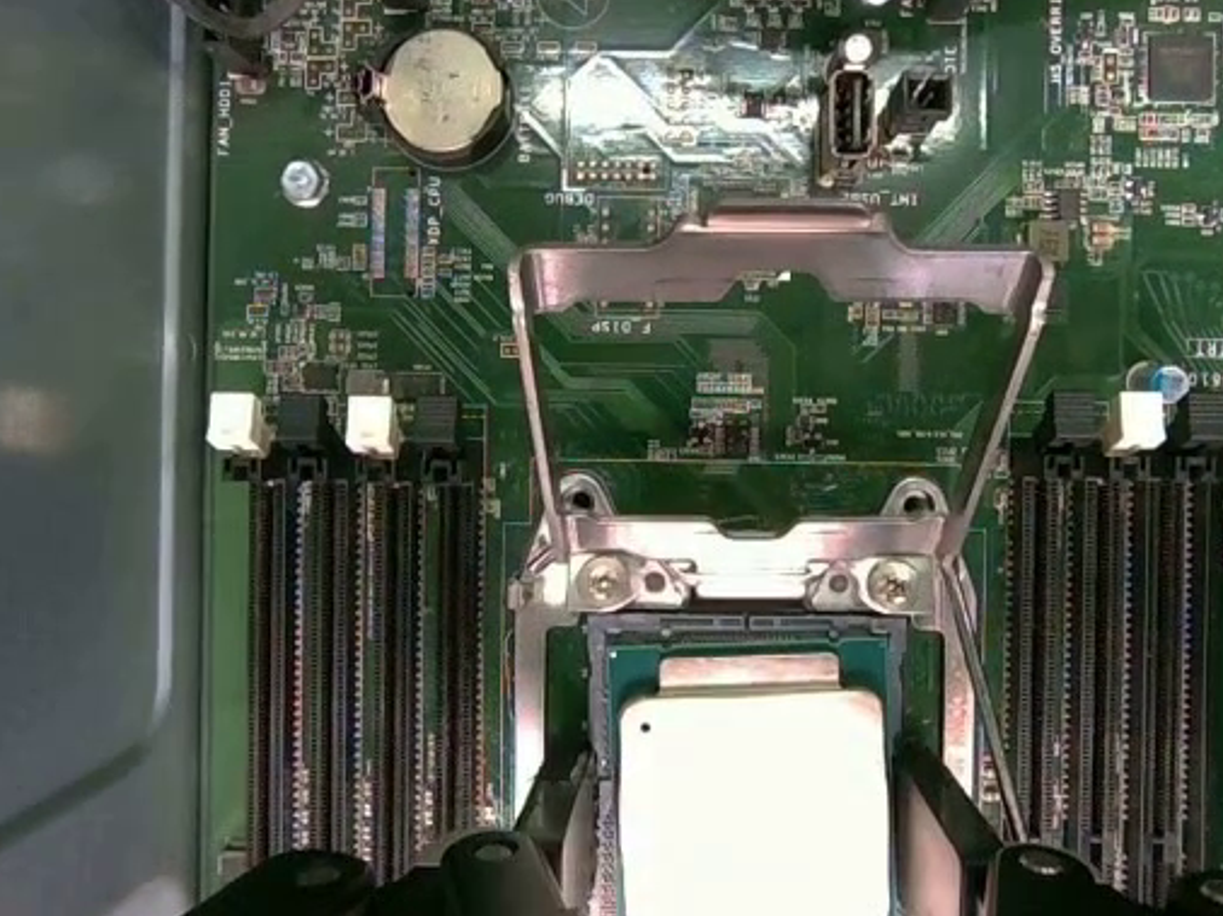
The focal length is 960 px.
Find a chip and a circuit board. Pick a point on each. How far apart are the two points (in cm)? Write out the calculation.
Chip: pixel (1180, 61), depth: about 15.9 cm
Circuit board: pixel (1132, 105), depth: about 16.0 cm
Offset across the image: about 1.1 cm
Depth offset = 16.0 - 15.9 = 0.1 cm
Distance = sqrt(offset across the image^2 + depth offset^2) = sqrt(1.1^2 + 0.1^2) = 1.1 cm
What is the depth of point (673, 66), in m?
0.159
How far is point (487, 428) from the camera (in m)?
0.159
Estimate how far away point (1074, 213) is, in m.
0.158
